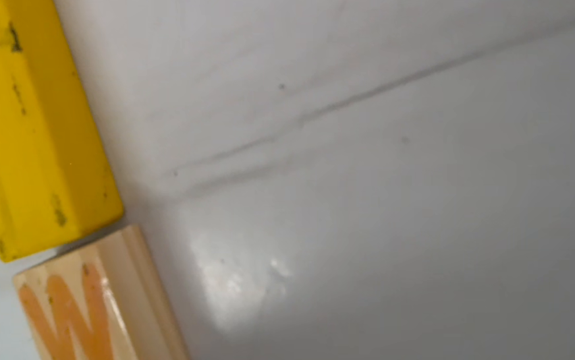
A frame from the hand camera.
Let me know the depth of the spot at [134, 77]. Estimated at 3.2 inches.
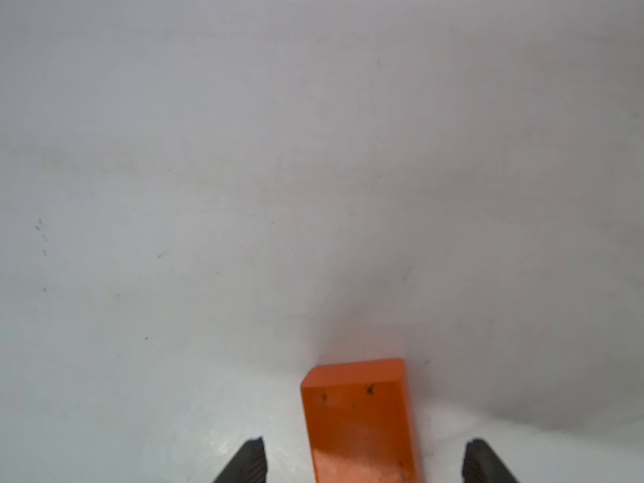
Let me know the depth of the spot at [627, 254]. Estimated at 3.5 inches.
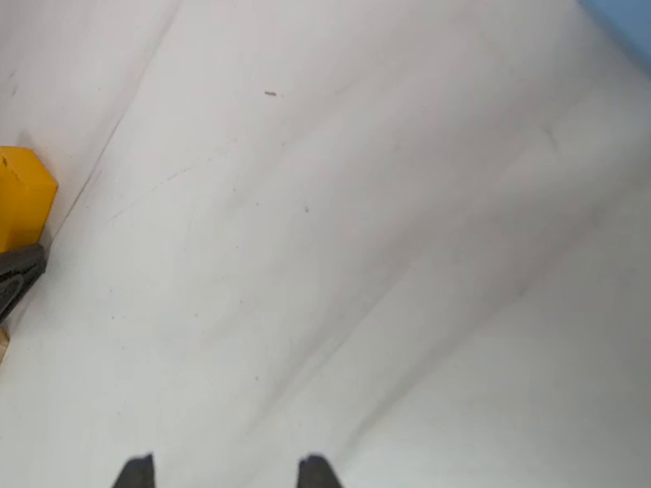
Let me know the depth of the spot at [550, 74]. Estimated at 4.8 inches.
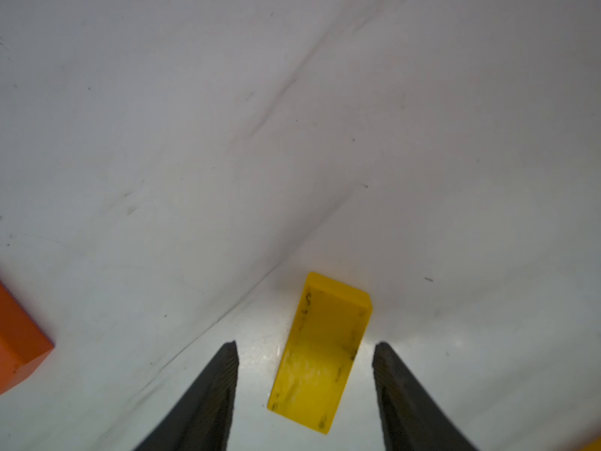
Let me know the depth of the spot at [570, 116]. Estimated at 3.8 inches.
